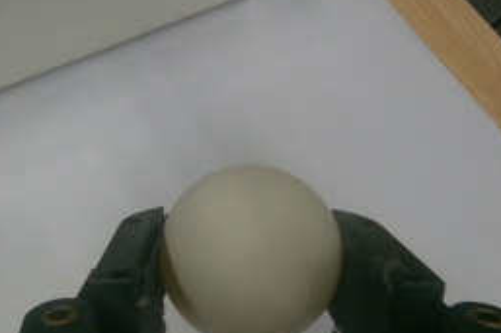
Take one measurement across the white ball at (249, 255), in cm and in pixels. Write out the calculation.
Real span: about 3.8 cm
Opposite edges: (162, 243), (339, 269)
Span in pixels = sqrt((339 - 162)^2 + (269 - 243)^2) = 179 px
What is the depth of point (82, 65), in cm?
29.6
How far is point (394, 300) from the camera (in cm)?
7.2
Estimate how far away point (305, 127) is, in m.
0.307
